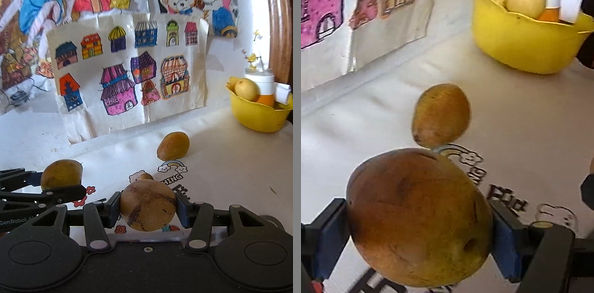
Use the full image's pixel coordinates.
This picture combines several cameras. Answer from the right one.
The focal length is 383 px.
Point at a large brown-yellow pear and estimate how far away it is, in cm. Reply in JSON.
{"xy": [419, 216], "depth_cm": 11.6}
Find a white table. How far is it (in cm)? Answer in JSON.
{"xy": [541, 114], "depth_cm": 46.7}
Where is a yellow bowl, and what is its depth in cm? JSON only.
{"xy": [532, 41], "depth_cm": 50.0}
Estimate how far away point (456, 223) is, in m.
0.116
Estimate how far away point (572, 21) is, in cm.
56.7
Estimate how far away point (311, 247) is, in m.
0.100
